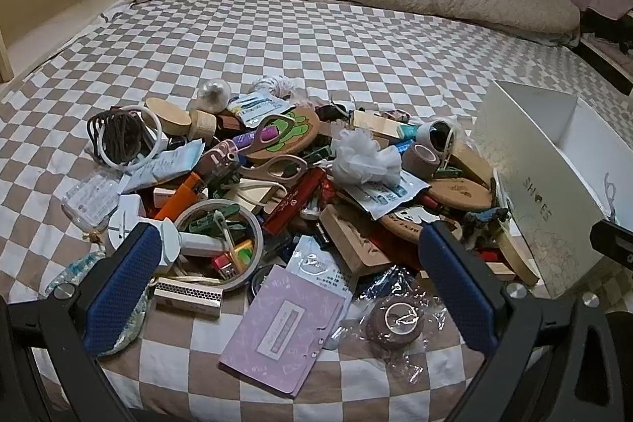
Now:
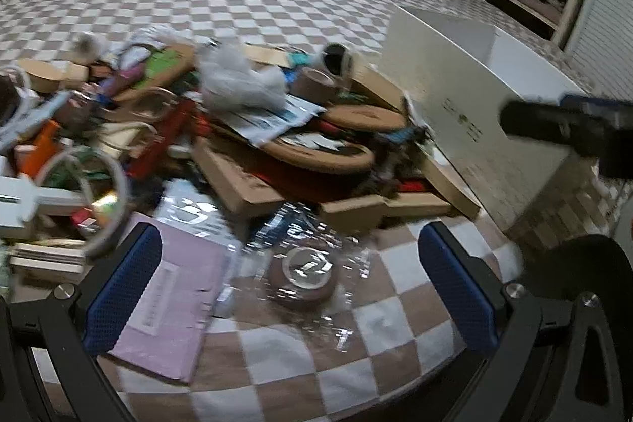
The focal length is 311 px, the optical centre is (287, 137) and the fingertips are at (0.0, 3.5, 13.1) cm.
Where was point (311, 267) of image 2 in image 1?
[405, 318]
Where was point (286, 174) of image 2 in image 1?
[393, 243]
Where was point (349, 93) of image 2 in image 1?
[447, 166]
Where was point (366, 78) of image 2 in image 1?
[463, 153]
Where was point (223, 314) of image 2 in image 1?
[330, 347]
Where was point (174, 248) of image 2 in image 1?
[302, 294]
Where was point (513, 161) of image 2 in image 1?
[571, 245]
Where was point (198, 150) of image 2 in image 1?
[325, 215]
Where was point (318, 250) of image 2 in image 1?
[411, 305]
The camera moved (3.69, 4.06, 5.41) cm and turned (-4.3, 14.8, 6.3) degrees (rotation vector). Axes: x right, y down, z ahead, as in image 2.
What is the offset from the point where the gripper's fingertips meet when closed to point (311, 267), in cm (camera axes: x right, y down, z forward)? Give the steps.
In image 1: (405, 318)
Lens distortion: too large to triangulate
Estimated depth ≈ 18.4 cm
Right of the camera ≈ 1.5 cm
Down from the camera ≈ 8.2 cm
From the fingertips = (right, down, depth) - fingertips = (1.5, 8.2, 18.4) - (0.0, 3.5, 13.1) = (1.5, 4.7, 5.3) cm
If I closed now, would that point be between the fingertips? no
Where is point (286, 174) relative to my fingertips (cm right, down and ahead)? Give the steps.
In image 1: (393, 243)
Lens distortion: too large to triangulate
Estimated depth ≈ 23.2 cm
Right of the camera = (x - centre x) * depth / focal length = (286 - 287) * 23.2 / 311 = -0.1 cm
Down from the camera = (y - centre y) * depth / focal length = (174 - 137) * 23.2 / 311 = 2.8 cm
From the fingertips = (right, down, depth) - fingertips = (-0.1, 2.8, 23.2) - (0.0, 3.5, 13.1) = (-0.1, -0.7, 10.1) cm
If I closed now, would that point be between the fingertips? no
